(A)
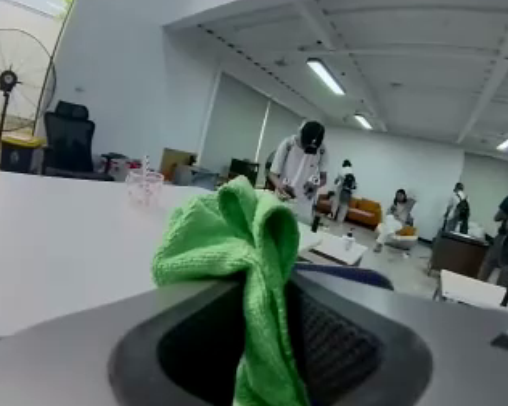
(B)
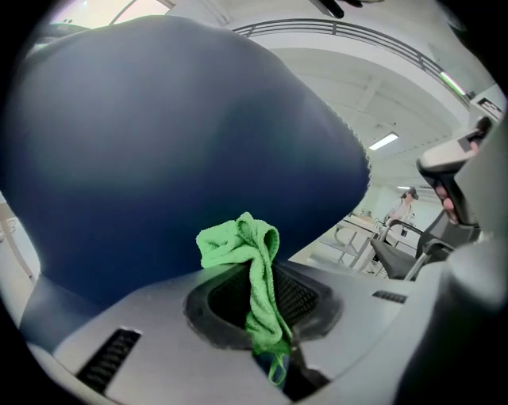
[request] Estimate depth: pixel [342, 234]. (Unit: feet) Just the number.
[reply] 4.3
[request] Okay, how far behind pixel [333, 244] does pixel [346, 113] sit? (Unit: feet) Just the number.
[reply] 2.6
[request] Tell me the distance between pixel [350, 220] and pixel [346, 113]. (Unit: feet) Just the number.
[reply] 8.8
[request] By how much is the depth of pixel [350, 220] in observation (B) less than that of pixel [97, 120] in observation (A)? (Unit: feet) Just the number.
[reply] 4.9
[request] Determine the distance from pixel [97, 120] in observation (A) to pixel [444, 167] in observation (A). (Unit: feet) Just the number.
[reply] 20.5
